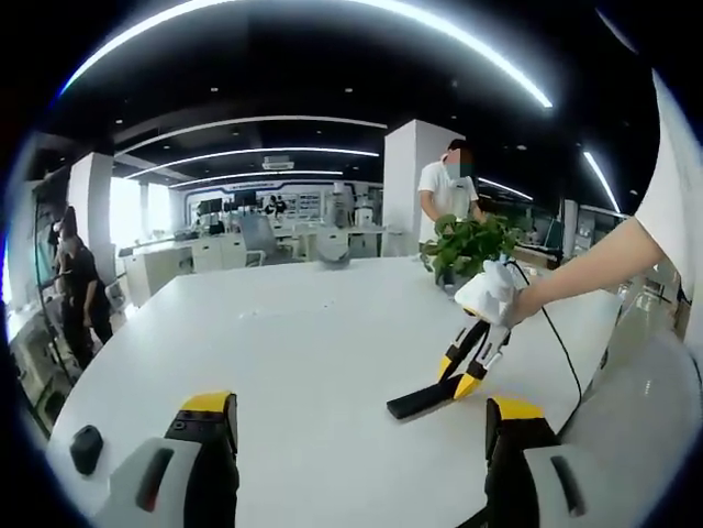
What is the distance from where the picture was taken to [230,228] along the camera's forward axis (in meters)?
2.988

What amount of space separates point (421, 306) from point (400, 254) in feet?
8.473

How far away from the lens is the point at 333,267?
1.084 meters

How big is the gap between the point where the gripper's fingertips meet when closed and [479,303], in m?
0.209

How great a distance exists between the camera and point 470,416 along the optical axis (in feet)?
0.896

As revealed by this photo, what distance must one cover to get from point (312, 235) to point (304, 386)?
8.292ft

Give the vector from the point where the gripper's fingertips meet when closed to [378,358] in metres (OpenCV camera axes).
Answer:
(0.032, 0.094, 0.301)

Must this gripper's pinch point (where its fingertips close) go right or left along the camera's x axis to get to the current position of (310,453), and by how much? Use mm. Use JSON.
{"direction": "left", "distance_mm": 62}

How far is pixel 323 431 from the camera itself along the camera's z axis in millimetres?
257

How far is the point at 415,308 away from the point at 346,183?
4947mm

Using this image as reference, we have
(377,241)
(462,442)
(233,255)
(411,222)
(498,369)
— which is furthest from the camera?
(377,241)

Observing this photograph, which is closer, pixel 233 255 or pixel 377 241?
pixel 233 255

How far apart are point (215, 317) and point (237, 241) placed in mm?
2077

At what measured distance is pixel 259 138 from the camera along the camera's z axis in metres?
3.324

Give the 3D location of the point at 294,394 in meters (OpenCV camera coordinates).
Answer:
(-0.107, 0.175, 0.322)

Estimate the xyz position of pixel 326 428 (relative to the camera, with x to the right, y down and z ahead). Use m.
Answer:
(-0.049, 0.195, 0.263)

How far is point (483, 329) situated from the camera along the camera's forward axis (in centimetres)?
32.5

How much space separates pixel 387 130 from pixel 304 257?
99.87 inches

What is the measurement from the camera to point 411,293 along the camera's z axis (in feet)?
2.533

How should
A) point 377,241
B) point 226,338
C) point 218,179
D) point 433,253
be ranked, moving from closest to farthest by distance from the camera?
point 226,338 → point 433,253 → point 377,241 → point 218,179

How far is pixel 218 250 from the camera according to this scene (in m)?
2.238

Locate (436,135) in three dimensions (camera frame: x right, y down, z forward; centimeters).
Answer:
(99.8, -198.0, 259.2)

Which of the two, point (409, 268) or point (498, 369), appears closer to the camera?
point (498, 369)

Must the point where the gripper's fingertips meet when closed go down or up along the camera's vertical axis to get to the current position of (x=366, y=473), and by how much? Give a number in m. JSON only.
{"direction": "down", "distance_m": 0.166}

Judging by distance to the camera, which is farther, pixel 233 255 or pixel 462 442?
pixel 233 255

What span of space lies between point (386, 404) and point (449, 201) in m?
1.564

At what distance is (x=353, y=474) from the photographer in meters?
0.195
